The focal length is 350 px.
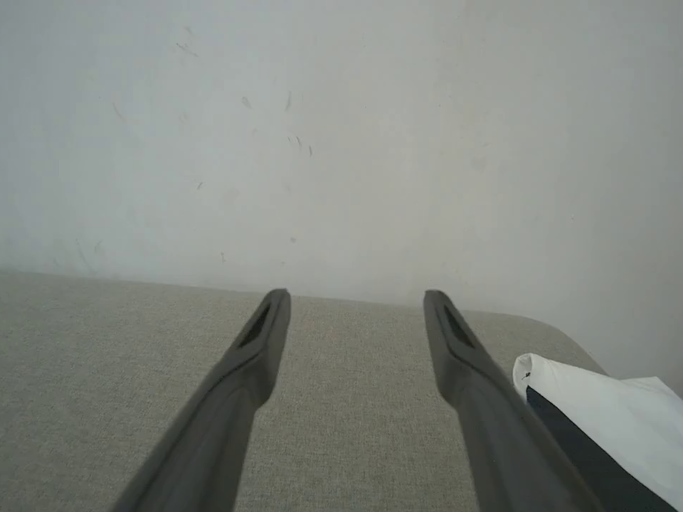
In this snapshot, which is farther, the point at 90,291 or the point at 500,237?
the point at 500,237

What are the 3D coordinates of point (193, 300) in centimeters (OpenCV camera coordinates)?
(-18.8, 5.7, 45.6)

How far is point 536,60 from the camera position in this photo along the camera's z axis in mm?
471

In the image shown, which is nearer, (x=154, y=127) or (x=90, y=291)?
(x=90, y=291)

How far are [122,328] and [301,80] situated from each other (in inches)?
15.36

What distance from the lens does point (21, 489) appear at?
8.95 inches

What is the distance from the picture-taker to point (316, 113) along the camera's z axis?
1.694 feet

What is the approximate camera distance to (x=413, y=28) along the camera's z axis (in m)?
0.464

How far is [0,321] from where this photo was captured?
1.271 feet

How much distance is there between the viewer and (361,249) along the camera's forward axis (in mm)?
605

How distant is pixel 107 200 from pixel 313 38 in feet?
1.388

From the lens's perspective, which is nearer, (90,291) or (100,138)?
(90,291)

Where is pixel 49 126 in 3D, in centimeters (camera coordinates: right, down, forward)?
(-45.3, -20.0, 54.9)

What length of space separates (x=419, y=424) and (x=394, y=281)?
34.3 centimetres

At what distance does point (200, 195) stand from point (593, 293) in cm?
71.1

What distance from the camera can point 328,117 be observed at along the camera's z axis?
0.518 m

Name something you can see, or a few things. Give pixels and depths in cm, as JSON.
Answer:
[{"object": "garment", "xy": [624, 427], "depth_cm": 27.5}]

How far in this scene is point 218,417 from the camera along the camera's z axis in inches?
2.71
